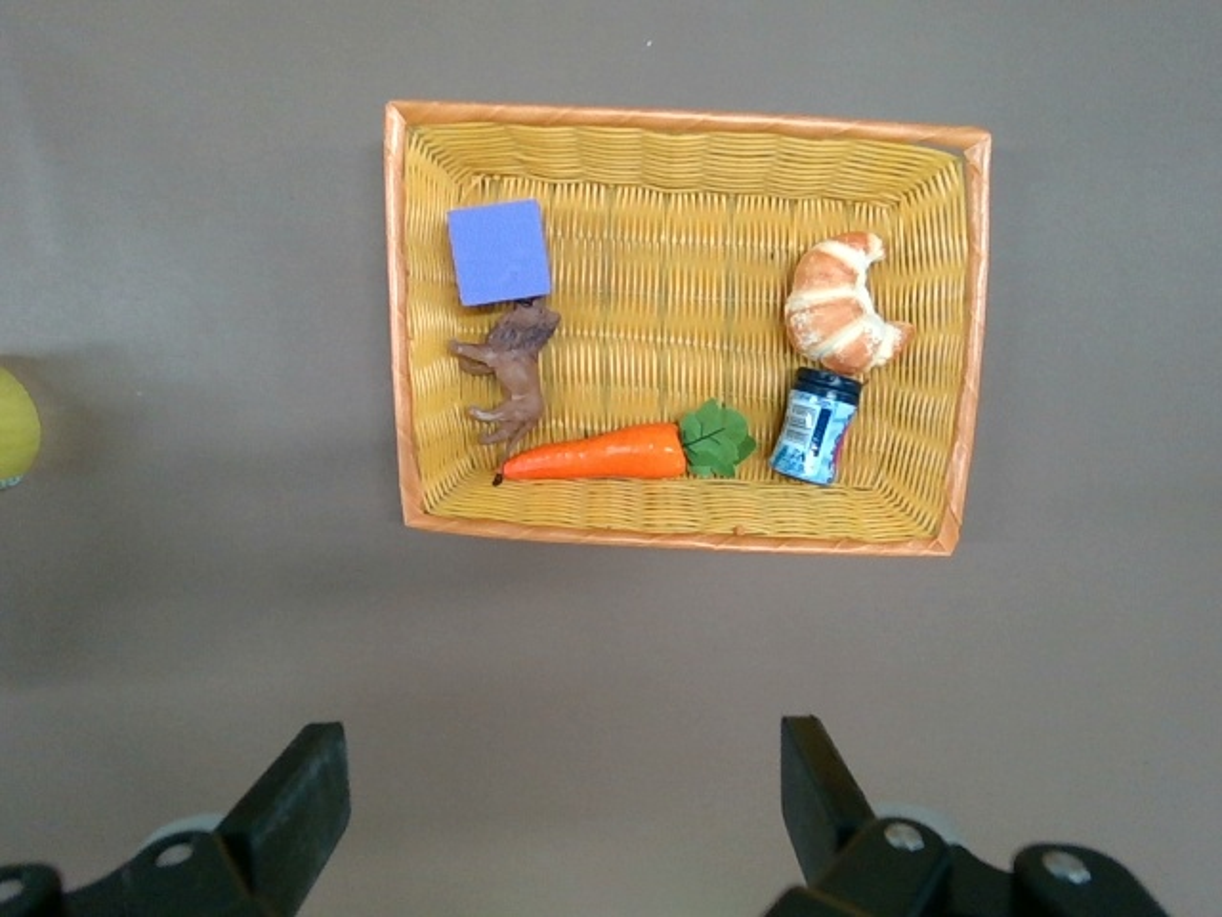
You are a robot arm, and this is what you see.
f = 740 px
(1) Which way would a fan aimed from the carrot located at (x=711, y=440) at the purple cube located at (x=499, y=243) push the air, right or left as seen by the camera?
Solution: Left.
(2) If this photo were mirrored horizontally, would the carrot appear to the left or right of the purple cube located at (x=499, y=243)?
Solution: Left.
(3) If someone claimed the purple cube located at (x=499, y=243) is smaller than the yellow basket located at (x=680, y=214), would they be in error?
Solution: No.
